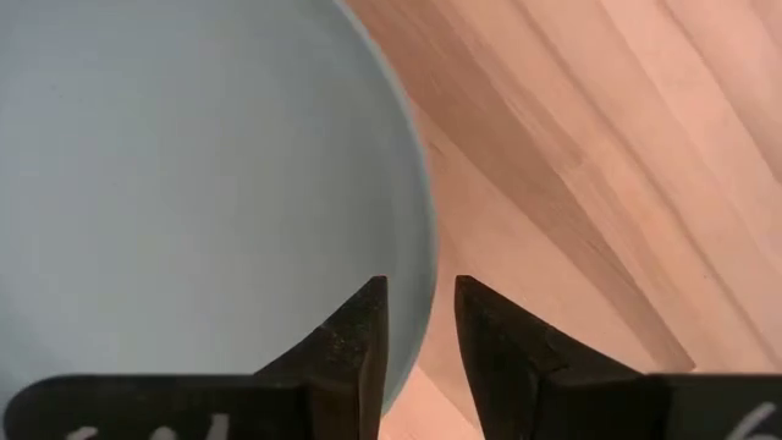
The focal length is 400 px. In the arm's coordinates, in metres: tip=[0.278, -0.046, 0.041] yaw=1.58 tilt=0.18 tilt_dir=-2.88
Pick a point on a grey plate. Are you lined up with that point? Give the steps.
Grey plate: pixel (215, 190)
Where the gripper would land: (422, 246)
Offset right in the picture ~ -0.081 m
Offset up in the picture ~ 0.021 m
Picture right, in the arm's axes = (cos(yaw), sin(yaw)) = (cos(1.58), sin(1.58)) = (-0.009, 1.000)
Picture up, in the arm's axes = (-sin(yaw), cos(yaw)) = (-1.000, -0.009)
Move = offset right * picture right + offset up * picture up = -0.081 * (-0.009, 1.000) + 0.021 * (-1.000, -0.009) = (-0.020, -0.081) m
Target = tip + move = (0.278, -0.046) + (-0.020, -0.081) = (0.258, -0.127) m
Length of the move = sqrt((-0.020)**2 + (-0.081)**2) = 0.083 m
Lined up (within 0.02 m)? 0.083 >= 0.02, so no
